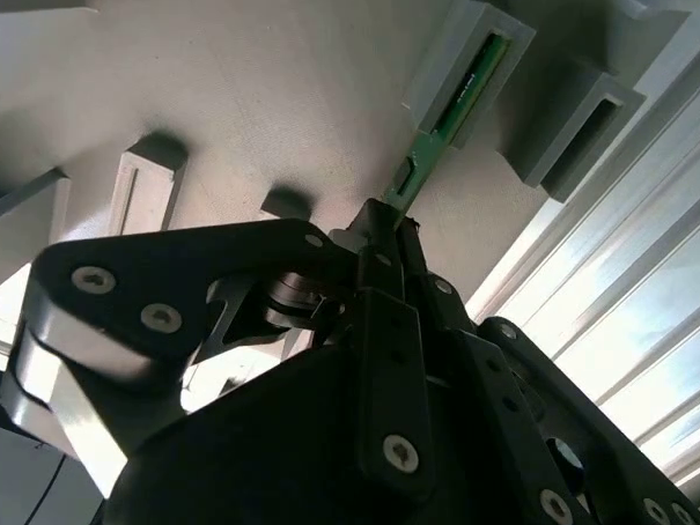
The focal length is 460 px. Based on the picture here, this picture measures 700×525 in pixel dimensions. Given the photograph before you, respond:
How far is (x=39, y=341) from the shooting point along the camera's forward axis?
0.231ft

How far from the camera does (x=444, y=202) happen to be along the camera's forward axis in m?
0.16

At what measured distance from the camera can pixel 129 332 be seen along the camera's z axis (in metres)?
0.07

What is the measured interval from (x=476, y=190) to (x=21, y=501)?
5.225ft

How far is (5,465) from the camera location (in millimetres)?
1248

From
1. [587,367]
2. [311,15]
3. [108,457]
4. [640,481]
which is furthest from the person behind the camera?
[587,367]

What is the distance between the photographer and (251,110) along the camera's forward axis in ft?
0.49

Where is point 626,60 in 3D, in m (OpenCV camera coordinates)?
(0.084, -0.062, 0.137)

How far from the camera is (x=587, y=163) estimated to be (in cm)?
12.9

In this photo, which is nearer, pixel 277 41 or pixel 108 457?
pixel 108 457

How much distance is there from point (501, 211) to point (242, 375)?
5.71 inches

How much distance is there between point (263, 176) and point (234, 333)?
0.230 ft

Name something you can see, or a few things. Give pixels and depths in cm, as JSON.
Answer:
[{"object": "grey fixture block", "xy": [441, 61], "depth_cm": 13.2}]

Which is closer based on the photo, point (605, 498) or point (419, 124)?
point (605, 498)

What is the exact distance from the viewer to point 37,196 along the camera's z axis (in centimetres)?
15.5

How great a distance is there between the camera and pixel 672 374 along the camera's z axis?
0.21 m

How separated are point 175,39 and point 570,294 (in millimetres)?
175

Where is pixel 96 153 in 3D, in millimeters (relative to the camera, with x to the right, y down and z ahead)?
(-89, -38, 159)
